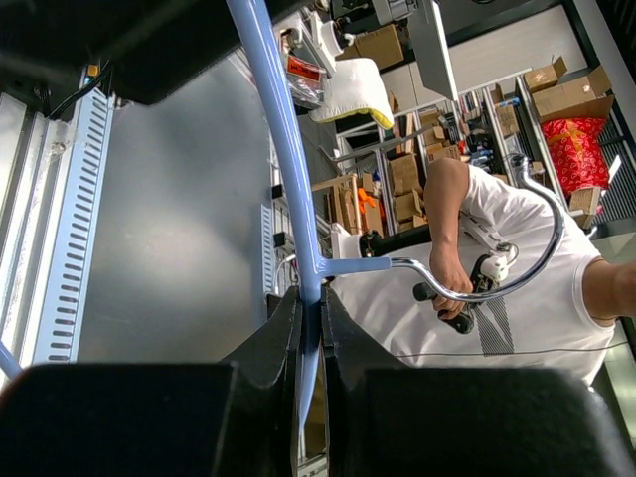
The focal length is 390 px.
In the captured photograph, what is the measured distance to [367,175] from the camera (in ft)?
13.079

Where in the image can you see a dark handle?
[460,322]

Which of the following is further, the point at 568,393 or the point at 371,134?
the point at 371,134

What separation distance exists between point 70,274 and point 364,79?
1.854m

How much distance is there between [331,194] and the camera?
3500 millimetres

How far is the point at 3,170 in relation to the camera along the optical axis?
1.142ft

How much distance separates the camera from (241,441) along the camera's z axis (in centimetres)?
4.1

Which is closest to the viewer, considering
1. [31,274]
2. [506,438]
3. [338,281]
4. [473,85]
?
[506,438]

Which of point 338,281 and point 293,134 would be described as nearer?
point 293,134

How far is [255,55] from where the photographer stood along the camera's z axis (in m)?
0.086

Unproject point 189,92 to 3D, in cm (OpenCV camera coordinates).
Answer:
(-21.6, -24.7, 63.8)

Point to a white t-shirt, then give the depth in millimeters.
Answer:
[518, 297], 898 millimeters

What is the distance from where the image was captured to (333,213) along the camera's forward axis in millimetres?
3427

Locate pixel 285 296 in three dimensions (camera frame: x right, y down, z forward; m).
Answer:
(-0.011, 0.018, 0.125)

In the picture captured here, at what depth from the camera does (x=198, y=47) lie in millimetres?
120

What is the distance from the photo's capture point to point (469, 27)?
4.246 meters

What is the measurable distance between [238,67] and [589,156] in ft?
11.984

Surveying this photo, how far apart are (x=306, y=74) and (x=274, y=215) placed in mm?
385

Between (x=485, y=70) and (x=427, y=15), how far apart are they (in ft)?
12.658
